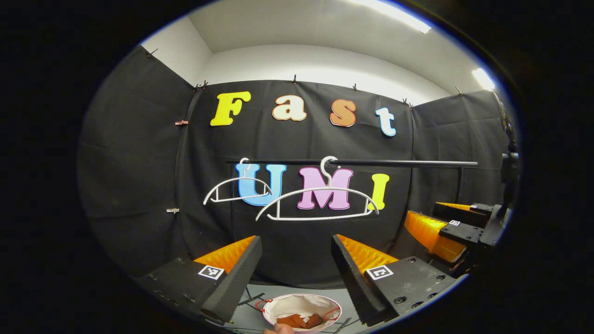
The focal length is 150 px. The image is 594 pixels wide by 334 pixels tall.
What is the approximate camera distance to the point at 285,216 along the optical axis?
0.93m

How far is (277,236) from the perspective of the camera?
918mm

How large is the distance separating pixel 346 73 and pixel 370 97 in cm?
35.1

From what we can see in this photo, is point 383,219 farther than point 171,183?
Yes

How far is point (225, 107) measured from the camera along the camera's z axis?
3.098 ft

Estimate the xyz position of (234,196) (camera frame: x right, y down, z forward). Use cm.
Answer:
(-42.3, 20.5, 92.5)

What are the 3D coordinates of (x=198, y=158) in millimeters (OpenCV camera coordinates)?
(-717, -97, 910)

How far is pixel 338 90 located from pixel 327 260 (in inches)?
58.40

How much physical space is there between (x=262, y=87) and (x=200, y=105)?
0.54m

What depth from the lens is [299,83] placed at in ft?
3.20

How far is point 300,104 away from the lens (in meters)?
0.97

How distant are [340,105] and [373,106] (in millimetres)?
284

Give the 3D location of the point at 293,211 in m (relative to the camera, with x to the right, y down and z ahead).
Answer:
(-0.018, 0.304, 0.933)

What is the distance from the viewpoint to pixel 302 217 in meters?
0.93

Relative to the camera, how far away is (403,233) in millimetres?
925

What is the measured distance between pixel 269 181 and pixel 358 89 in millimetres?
1083

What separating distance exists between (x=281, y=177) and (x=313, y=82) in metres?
0.86

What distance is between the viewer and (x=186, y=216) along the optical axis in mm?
863

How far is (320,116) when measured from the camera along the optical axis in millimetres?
973

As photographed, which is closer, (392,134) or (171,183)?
(171,183)
